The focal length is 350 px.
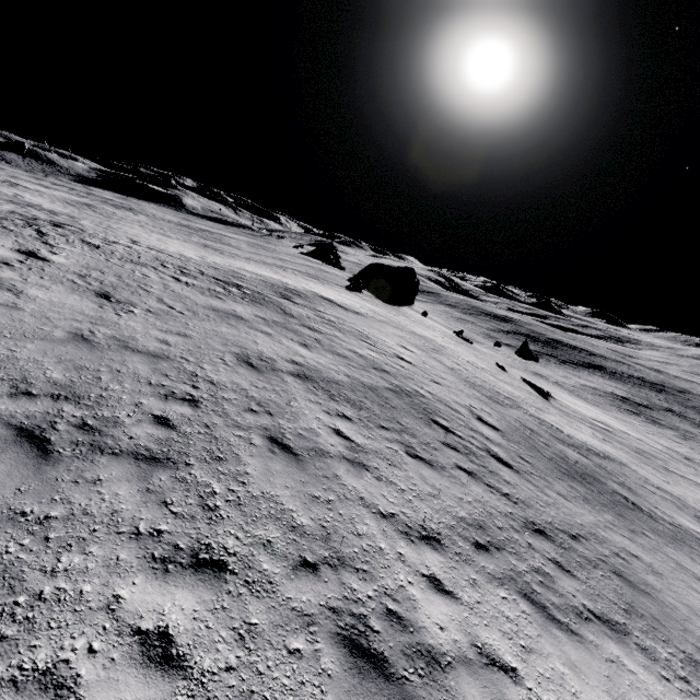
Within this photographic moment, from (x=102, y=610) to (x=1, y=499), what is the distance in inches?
84.2

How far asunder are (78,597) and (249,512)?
2294mm

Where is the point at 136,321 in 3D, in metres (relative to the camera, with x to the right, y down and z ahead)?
(-6.79, -0.92, 11.12)

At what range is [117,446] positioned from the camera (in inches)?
233

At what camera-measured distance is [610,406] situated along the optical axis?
53.0 metres

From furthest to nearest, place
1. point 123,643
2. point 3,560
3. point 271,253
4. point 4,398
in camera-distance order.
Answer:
point 271,253 > point 4,398 > point 3,560 > point 123,643

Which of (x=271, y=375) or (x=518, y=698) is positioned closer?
(x=518, y=698)

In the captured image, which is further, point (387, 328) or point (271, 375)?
point (387, 328)

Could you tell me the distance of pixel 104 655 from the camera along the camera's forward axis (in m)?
3.38

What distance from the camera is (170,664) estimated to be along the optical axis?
3508 mm

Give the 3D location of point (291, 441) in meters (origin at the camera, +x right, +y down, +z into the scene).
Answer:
(-1.32, 2.06, 7.89)

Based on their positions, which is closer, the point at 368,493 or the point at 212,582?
the point at 212,582

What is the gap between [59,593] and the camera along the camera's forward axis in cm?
373

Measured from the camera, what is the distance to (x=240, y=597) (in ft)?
14.4

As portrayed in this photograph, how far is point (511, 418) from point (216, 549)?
51.9 ft

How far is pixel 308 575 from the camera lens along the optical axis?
16.4ft

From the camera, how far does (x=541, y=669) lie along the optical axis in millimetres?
5188

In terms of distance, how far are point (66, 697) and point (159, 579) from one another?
122 cm

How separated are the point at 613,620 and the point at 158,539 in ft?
29.0

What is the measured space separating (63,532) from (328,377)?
27.8ft

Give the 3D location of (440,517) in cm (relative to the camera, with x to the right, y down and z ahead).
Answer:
(195, 362, 755)

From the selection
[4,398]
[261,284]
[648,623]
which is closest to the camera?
[4,398]

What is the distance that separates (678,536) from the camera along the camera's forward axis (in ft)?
42.4
